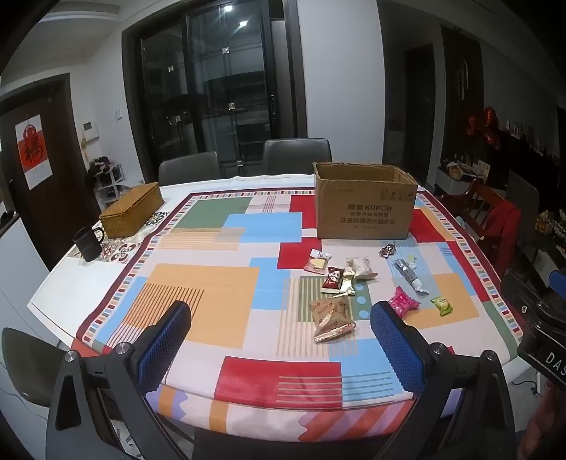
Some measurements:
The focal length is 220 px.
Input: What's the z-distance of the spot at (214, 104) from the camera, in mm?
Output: Close to 1469 mm.
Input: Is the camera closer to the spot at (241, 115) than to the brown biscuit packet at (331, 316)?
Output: No
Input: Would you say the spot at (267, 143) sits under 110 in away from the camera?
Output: Yes
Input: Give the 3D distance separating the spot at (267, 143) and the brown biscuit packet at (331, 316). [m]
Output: Roughly 1.061 m in a straight line.
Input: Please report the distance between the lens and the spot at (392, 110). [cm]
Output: Depth: 287.7 cm.
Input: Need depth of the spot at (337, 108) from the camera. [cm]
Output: The camera is 131.9 cm from the spot at (337, 108).
